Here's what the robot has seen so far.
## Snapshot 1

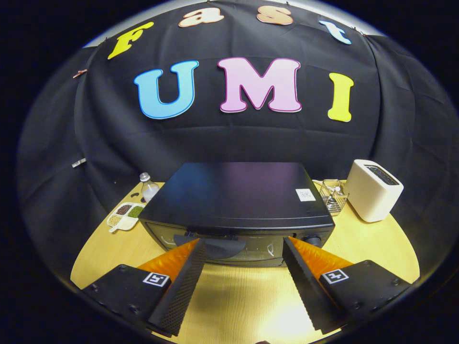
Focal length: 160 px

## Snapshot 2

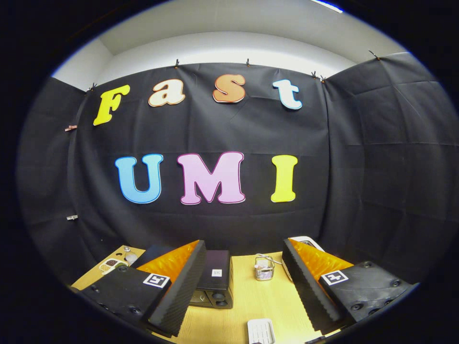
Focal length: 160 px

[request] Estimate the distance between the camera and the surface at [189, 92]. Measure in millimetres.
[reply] 831 mm
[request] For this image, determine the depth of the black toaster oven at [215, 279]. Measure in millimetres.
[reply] 343 mm
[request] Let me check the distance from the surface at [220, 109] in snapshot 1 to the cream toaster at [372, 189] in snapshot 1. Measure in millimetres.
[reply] 708 mm
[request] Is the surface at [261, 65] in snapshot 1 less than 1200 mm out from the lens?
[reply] Yes
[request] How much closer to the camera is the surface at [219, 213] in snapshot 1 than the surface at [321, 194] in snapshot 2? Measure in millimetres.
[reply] 717 mm
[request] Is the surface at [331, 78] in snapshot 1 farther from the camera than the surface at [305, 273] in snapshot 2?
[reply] Yes
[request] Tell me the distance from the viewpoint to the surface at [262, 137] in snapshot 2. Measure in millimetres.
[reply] 892 mm
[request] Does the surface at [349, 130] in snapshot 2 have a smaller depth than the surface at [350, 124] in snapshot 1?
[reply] No
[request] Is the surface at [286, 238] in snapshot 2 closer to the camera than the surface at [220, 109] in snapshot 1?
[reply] No
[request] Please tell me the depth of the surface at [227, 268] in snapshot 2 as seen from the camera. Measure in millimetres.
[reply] 404 mm
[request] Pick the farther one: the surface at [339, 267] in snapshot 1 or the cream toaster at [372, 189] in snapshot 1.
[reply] The cream toaster at [372, 189] in snapshot 1
